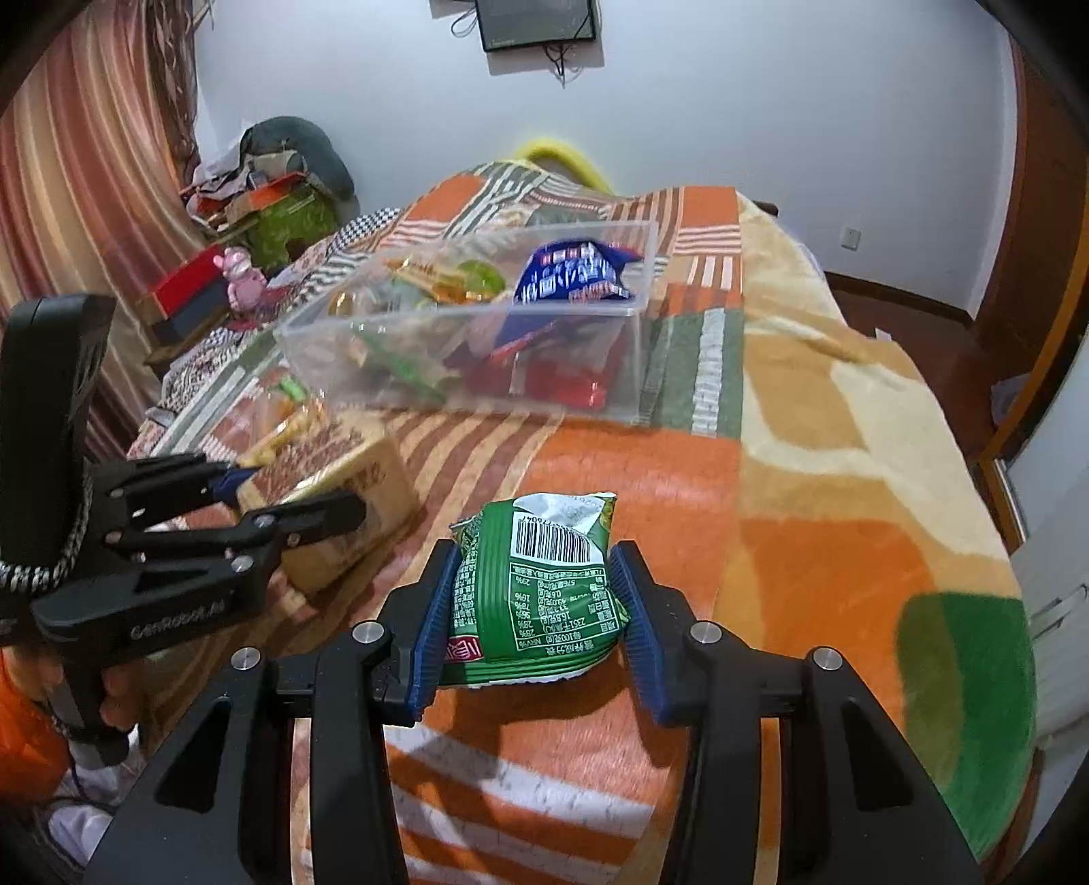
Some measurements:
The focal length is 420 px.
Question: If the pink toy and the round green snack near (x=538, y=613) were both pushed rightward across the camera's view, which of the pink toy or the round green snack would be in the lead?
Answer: the round green snack

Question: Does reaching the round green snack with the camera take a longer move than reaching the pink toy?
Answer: no

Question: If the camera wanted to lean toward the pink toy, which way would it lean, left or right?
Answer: left

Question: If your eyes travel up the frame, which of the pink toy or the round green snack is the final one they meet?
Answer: the pink toy

